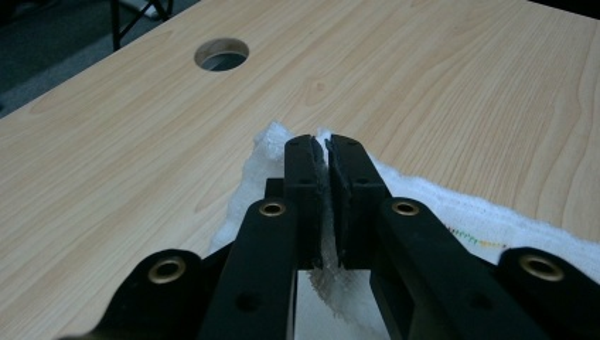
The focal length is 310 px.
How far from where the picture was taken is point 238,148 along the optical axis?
0.218m

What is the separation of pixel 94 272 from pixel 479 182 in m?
0.239

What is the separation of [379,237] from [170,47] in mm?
283

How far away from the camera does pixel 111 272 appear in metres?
0.170

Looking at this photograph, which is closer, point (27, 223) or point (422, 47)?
point (27, 223)

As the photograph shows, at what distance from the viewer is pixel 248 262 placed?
6.0cm

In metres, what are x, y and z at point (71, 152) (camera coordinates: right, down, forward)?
(-0.163, -0.013, 0.217)

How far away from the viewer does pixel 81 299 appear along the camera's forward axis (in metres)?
0.162

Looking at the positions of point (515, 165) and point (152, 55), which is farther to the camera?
point (152, 55)

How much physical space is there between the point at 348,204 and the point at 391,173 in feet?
0.415

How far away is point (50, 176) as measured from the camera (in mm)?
207

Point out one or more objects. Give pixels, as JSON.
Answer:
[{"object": "fabric", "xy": [283, 142]}]

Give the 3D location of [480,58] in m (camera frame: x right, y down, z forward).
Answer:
(0.159, -0.099, 0.270)

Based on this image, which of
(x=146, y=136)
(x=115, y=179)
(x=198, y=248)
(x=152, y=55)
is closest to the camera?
(x=198, y=248)

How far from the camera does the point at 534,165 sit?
20.6 cm

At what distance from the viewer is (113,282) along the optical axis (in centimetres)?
16.7

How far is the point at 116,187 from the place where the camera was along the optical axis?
201 mm

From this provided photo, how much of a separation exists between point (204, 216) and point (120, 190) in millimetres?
61
